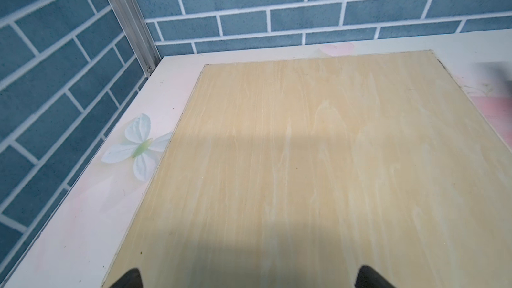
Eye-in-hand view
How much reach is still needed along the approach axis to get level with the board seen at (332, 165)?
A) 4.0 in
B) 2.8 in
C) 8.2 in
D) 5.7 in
A)
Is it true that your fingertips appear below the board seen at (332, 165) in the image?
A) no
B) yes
B)
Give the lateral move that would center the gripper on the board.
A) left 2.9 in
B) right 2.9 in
B)
